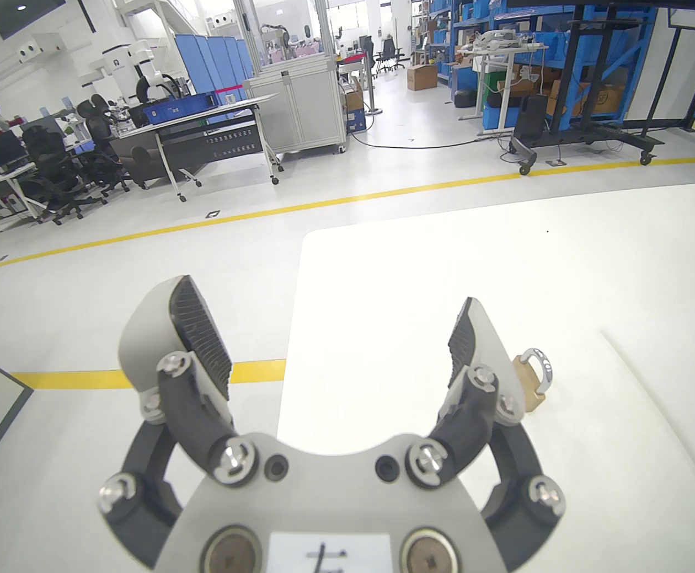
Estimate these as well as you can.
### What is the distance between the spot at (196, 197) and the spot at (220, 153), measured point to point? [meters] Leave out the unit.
0.5

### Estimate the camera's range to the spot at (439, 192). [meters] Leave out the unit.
2.0

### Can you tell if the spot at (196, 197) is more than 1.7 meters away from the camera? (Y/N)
Y

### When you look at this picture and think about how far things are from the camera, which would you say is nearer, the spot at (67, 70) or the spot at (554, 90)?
spot at (554, 90)

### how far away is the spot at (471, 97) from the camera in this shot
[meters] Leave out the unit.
3.6

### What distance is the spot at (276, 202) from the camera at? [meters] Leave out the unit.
2.2

